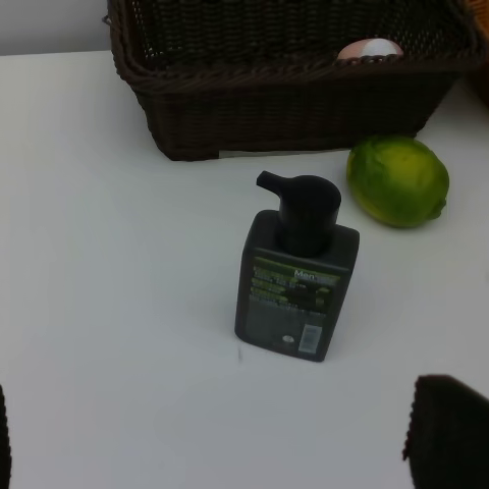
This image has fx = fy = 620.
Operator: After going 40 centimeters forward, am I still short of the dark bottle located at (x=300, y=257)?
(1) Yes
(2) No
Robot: (2)
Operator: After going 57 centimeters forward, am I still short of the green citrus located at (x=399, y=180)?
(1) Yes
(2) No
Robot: (2)
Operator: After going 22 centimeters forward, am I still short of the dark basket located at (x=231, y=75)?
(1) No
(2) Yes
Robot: (2)
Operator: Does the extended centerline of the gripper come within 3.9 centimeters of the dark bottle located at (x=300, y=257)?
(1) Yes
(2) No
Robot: (2)
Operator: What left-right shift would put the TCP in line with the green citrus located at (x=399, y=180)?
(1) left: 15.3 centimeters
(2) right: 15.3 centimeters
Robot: (2)
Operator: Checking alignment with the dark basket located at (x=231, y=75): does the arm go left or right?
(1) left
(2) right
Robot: (2)
